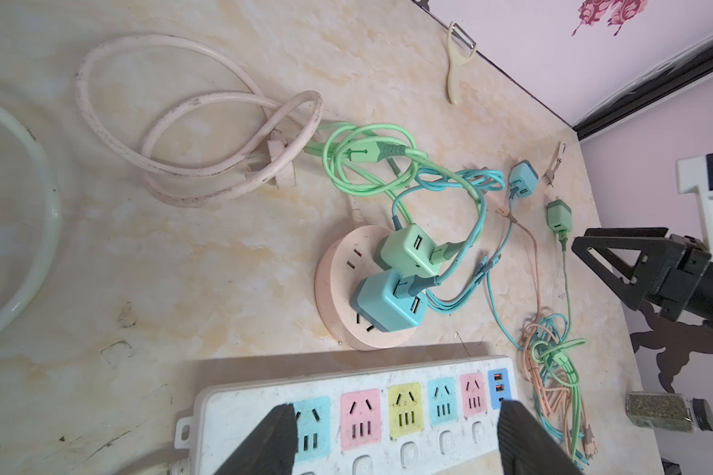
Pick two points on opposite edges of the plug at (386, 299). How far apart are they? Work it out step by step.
Real size ≈ 4.3 cm
Edge pixels: (375, 274), (400, 330)
Apparent size = √((400 - 375)² + (330 - 274)²) = 61 px
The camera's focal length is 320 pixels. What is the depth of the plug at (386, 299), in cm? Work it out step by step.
Distance = focal length × real size / apparent size = 320 × 4.3 / 61 = 22.6 cm
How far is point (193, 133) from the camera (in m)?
0.241
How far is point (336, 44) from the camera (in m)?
0.363
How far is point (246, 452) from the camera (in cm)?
7.2
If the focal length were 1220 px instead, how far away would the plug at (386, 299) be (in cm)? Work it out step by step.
Distance = focal length × real size / apparent size = 1220 × 4.3 / 61 = 86.0 cm
